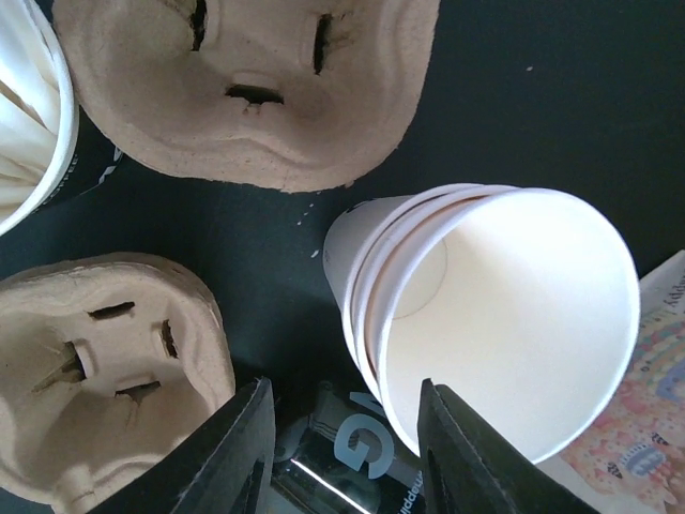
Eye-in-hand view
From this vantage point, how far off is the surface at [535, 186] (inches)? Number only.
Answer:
11.0
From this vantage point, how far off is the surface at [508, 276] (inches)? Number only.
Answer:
7.0
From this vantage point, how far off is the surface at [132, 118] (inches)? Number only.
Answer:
4.8
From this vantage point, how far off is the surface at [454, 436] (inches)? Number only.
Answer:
2.6
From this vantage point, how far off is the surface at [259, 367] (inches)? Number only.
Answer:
10.2
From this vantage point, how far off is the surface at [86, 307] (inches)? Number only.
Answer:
6.7
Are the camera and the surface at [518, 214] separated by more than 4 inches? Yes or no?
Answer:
Yes.
